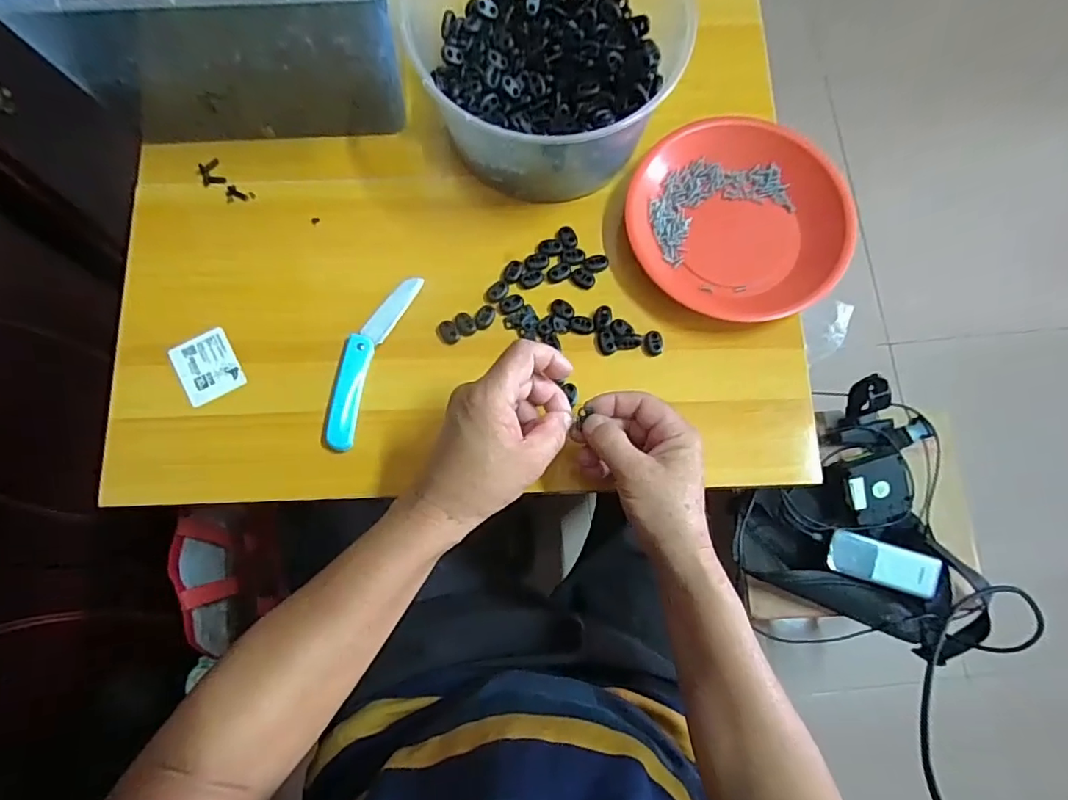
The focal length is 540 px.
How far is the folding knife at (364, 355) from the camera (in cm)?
46.4
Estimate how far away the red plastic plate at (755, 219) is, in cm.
48.4
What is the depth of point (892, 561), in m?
0.663
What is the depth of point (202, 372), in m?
0.466
